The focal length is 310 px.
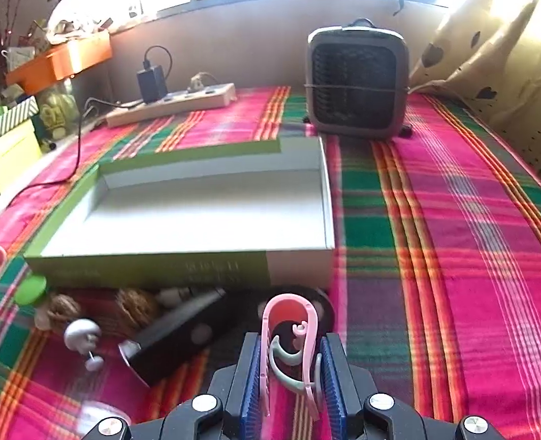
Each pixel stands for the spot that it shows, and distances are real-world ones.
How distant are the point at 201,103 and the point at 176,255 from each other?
405mm

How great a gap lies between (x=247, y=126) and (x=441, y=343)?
35.3 centimetres

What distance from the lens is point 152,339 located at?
0.140m

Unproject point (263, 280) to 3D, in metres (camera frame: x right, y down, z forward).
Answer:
(-0.004, 0.037, 0.189)

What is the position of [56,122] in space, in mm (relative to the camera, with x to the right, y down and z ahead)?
(-508, -251, 596)

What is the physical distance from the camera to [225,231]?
0.783 feet

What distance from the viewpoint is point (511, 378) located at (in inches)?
4.61

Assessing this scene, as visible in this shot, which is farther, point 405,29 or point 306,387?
point 405,29

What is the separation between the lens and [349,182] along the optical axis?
28.0cm

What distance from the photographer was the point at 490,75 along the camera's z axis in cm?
41.8

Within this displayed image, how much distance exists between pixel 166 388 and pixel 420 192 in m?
0.253

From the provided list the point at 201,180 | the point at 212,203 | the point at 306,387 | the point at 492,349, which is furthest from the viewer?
the point at 201,180

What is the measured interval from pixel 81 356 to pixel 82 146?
0.460 metres

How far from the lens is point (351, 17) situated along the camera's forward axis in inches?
20.44

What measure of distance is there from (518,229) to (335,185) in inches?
6.83

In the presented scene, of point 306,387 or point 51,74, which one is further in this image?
point 51,74

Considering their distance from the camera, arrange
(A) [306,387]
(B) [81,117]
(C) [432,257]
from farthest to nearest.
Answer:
(B) [81,117], (C) [432,257], (A) [306,387]

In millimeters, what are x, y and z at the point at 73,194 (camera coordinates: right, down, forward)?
(-193, -32, 265)

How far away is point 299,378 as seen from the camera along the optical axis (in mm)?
102

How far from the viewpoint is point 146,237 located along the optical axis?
24.6 cm

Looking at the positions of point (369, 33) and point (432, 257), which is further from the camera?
point (369, 33)

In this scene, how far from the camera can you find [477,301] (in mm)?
163
